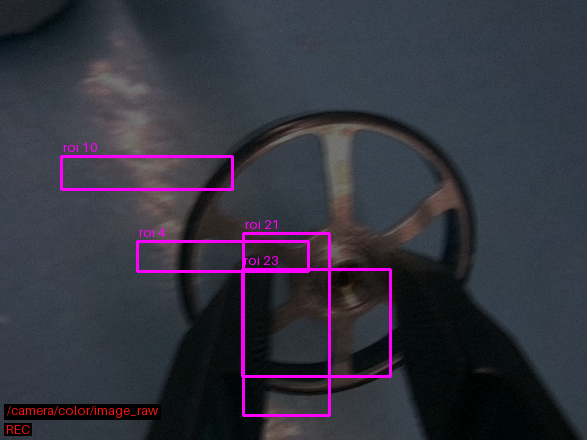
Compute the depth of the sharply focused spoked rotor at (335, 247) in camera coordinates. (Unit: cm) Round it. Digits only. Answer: 9
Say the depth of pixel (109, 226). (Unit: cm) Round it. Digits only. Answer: 17
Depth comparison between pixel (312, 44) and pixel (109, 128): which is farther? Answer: pixel (312, 44)
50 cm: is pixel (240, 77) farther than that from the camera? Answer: No
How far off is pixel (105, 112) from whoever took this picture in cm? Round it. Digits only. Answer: 17
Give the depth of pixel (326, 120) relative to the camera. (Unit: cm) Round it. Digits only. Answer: 9
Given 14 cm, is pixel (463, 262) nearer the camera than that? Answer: Yes
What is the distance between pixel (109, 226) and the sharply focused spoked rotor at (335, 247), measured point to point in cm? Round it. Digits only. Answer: 12
